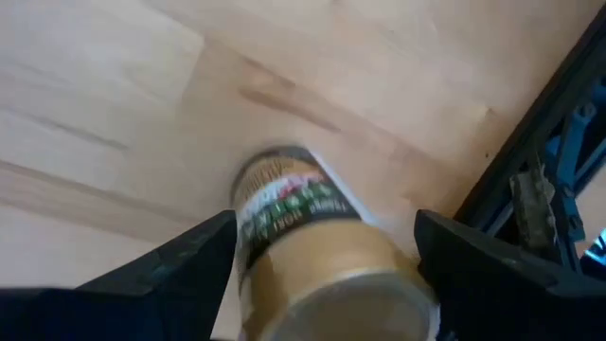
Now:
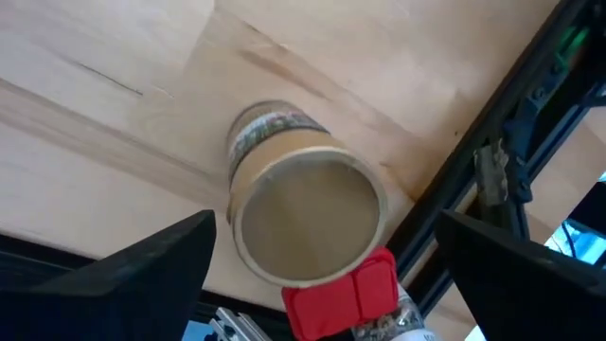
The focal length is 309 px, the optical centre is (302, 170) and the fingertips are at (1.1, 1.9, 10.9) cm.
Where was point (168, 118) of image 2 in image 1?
[158, 171]
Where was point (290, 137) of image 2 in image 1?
[311, 246]
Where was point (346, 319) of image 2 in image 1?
out of view
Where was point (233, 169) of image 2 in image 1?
[245, 263]
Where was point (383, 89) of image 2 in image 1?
[405, 117]
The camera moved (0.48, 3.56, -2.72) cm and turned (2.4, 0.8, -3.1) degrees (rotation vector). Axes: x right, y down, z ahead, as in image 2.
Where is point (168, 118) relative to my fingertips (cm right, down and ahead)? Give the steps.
Same point in image 1: (158, 171)
Lens distortion: small
Without the rotation = (158, 171) rotated by (-2.4, -0.8, 3.1) degrees = (152, 176)
Shift in y = 176 - 118 = 58 px
Pixels from centre = 176 - 170 = 6 px
Depth = (focal length * move down - pixels from centre * move ahead) / shift = (309 * 3.56 - 6 * (-2.72)) / 58 = (1100.04 - (-16.32)) / 58 = 1116.36 / 58 = 19.2 cm
Right of the camera = (x - centre x) * depth / focal length = (168 - 302) * 19.2 / 309 = -8.3 cm
Down from the camera = (y - centre y) * depth / focal length = (118 - 170) * 19.2 / 309 = -3.2 cm
Offset = (right, down, depth) - fingertips = (-8.3, -3.2, 19.2) - (1.1, 1.9, 10.9) = (-9.4, -5.1, 8.3) cm
If I closed now, would that point be between the fingertips? no
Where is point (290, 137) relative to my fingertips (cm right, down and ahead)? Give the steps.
Same point in image 1: (311, 246)
Lens distortion: small
Without the rotation = (311, 246) rotated by (-2.4, -0.8, 3.1) degrees = (302, 260)
Shift in y = 260 - 137 = 123 px
Pixels from centre = 260 - 170 = 90 px
Depth = (focal length * move down - pixels from centre * move ahead) / shift = (309 * 3.56 - 90 * (-2.72)) / 123 = (1100.04 - (-244.8)) / 123 = 1344.84 / 123 = 10.9 cm
Right of the camera = (x - centre x) * depth / focal length = (290 - 302) * 10.9 / 309 = -0.4 cm
Down from the camera = (y - centre y) * depth / focal length = (137 - 170) * 10.9 / 309 = -1.2 cm
Offset = (right, down, depth) - fingertips = (-0.4, -1.2, 10.9) - (1.1, 1.9, 10.9) = (-1.5, -3.1, 0.0) cm
If I closed now, would that point be between the fingertips? no
